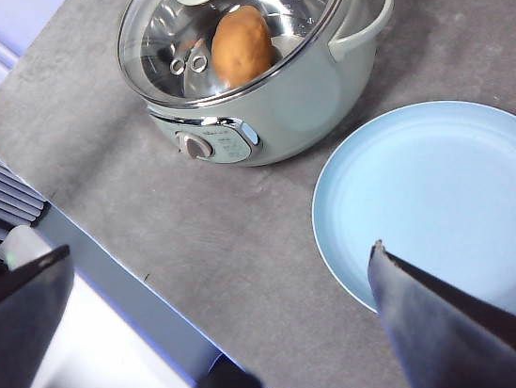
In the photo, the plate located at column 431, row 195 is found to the right of the gripper.
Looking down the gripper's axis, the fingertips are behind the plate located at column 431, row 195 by 22.6 centimeters.
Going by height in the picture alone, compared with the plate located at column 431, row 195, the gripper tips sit lower.
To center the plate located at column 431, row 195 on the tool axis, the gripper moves 18.4 centimeters right and 8.0 centimeters down.
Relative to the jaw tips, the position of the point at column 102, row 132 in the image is higher.
